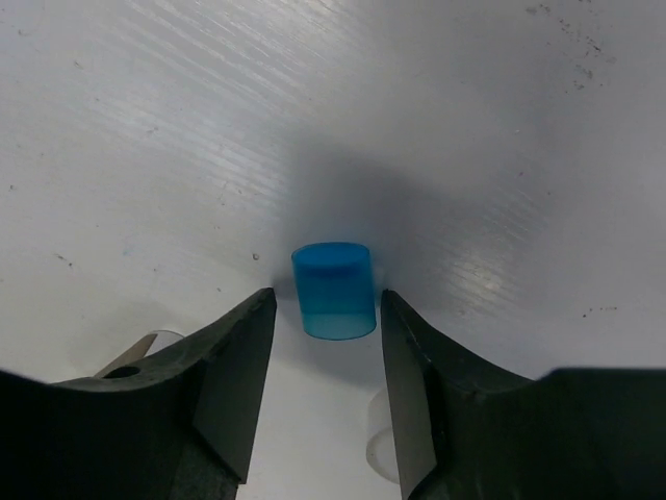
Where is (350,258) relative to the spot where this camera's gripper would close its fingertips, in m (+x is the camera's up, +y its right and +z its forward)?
(0.015, 0.008, -0.016)

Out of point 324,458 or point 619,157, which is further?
point 324,458

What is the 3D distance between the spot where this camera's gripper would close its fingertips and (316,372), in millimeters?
42

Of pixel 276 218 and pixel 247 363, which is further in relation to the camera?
pixel 276 218

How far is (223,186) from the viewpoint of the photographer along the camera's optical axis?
132mm

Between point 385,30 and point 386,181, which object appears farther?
point 386,181

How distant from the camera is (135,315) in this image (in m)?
0.166

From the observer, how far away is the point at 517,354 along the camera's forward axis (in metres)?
0.156

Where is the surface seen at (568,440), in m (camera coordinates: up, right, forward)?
(-0.015, 0.018, 0.031)

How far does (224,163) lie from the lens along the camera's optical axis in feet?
0.418

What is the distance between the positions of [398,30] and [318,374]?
0.132m

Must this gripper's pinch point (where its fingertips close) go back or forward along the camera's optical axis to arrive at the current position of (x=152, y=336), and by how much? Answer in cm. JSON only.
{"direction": "forward", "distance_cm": 1.9}

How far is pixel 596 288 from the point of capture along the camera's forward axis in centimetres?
13.7

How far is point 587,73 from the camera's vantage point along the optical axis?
0.342 feet

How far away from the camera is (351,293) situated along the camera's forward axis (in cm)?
13.5

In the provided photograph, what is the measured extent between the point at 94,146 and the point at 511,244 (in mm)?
137

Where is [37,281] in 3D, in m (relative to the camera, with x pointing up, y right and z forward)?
(-0.014, -0.122, 0.162)

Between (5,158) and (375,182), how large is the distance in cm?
12.3

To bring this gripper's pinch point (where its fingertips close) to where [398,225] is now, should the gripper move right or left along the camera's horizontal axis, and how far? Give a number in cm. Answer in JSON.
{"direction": "right", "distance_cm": 2.4}

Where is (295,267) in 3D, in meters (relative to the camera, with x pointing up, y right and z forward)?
(-0.007, -0.016, 0.139)

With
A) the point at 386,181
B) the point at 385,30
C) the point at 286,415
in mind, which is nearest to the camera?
the point at 385,30

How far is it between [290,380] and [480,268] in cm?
9.5

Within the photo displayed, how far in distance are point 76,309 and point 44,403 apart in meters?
0.151

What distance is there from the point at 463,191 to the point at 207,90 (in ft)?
0.265

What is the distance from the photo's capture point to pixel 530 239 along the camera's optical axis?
0.428 ft

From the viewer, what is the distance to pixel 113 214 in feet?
0.465

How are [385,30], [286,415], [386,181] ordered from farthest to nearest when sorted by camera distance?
[286,415] > [386,181] > [385,30]
